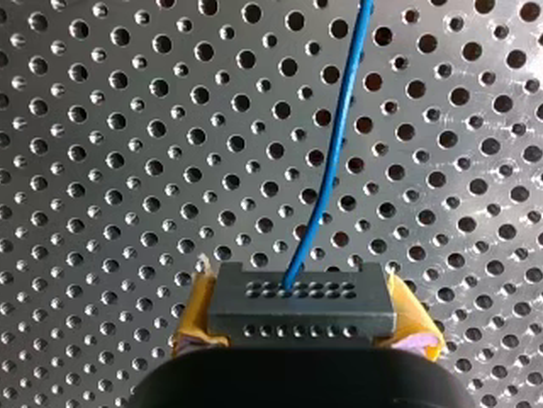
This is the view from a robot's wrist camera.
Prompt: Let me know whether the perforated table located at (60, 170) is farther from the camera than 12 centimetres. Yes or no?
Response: yes

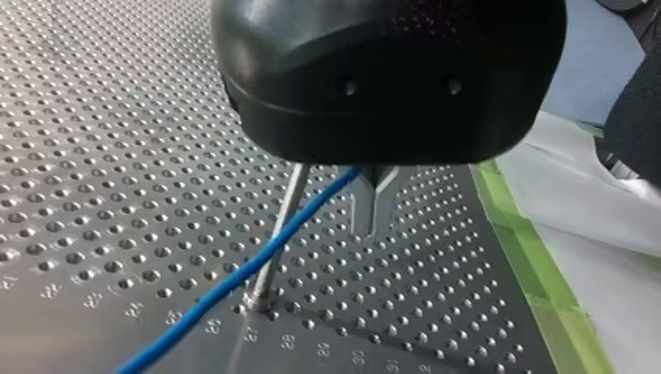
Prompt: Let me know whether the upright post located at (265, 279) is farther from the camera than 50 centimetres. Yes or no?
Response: no

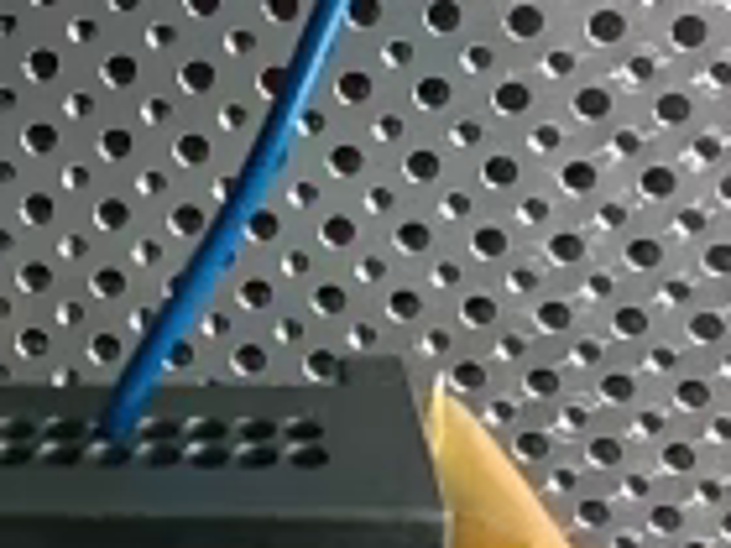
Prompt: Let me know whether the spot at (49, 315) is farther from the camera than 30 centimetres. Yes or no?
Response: yes

